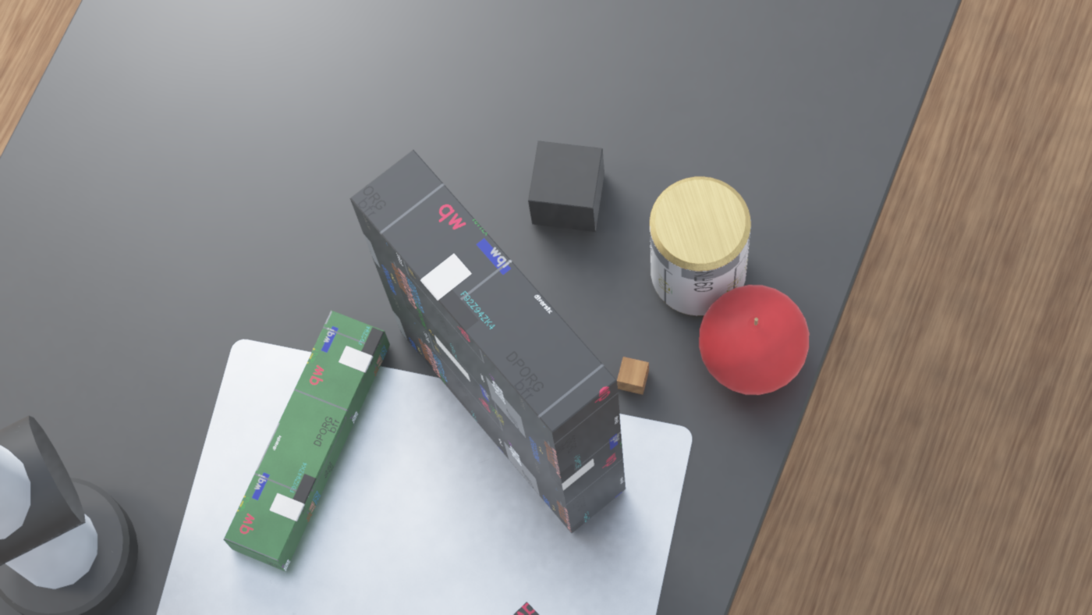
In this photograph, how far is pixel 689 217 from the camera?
1.556 metres

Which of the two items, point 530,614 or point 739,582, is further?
point 739,582

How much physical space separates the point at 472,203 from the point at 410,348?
0.129 m

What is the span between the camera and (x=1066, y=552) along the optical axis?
2.344 metres

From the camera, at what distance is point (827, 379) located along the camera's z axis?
2.424 meters

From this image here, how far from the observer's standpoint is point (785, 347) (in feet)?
5.130

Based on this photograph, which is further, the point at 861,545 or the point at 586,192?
the point at 861,545

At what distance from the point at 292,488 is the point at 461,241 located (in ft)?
0.998

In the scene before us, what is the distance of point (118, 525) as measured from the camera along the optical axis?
1582 millimetres

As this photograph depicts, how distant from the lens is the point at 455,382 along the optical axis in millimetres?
1577

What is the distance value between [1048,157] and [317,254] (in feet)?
3.712

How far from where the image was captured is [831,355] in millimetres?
2433

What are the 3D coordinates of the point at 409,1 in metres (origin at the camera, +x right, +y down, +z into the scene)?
(-0.112, -0.251, 1.750)

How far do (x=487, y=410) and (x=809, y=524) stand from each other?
92.1 cm

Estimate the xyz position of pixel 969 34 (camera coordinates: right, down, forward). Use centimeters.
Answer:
(50.9, -32.8, 255.5)

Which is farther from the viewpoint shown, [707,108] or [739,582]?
[707,108]

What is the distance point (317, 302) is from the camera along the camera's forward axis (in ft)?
5.473
